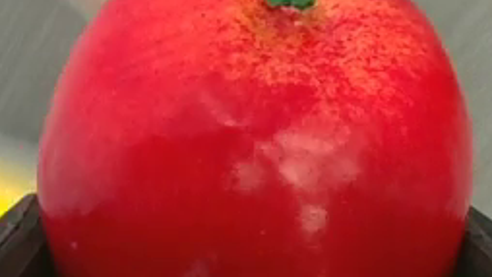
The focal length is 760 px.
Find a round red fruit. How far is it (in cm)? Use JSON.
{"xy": [252, 138], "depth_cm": 10.4}
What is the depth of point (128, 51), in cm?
11.3
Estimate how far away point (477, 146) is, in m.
0.45
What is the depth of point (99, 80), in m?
0.11
